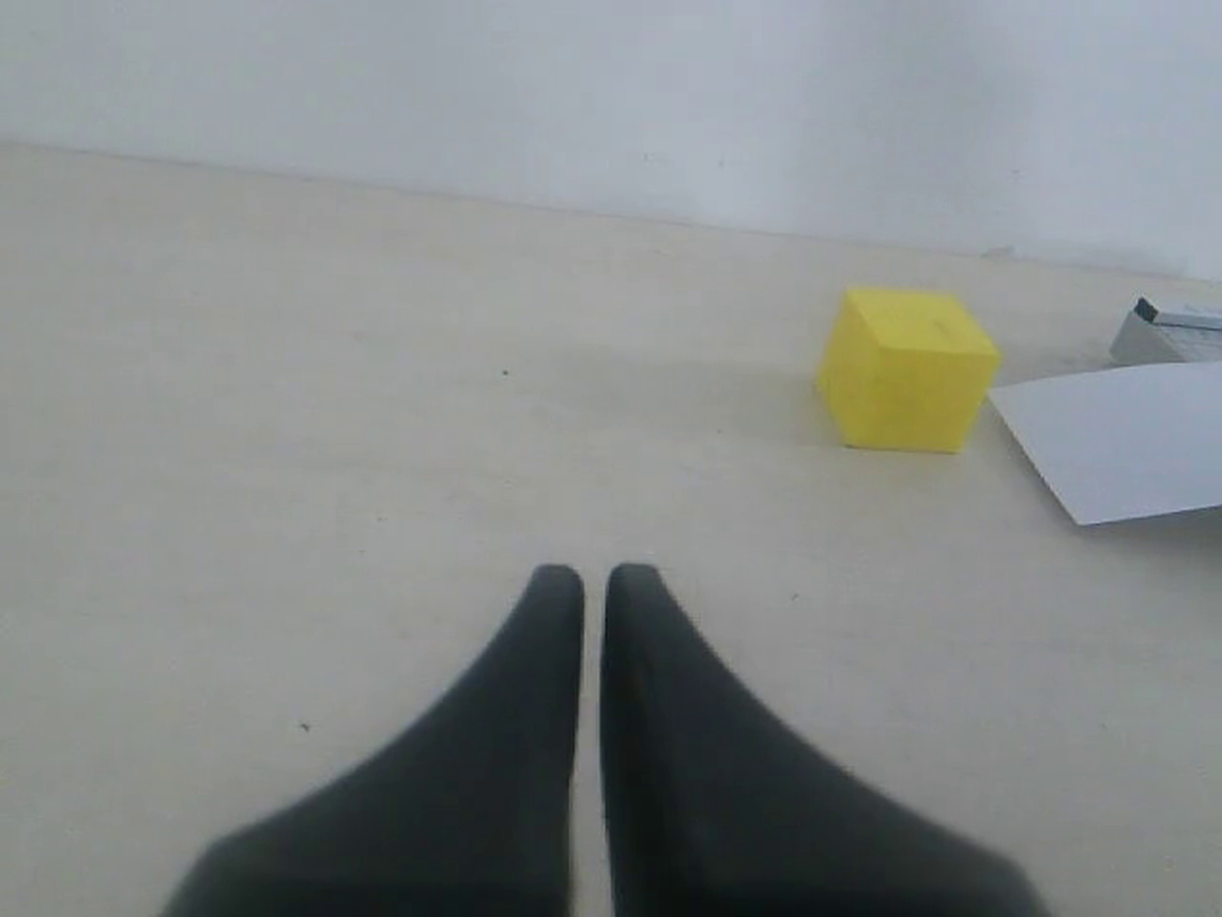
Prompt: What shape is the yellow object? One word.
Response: Cube

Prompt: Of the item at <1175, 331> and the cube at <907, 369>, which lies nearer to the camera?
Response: cube

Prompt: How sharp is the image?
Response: The image is a little soft, and the gripper fingers are blurry.

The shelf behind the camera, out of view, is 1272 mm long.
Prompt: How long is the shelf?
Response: The shelf is 1272 mm long.

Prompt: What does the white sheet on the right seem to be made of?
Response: Paper or thin card

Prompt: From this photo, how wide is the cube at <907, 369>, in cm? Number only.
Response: 8.8

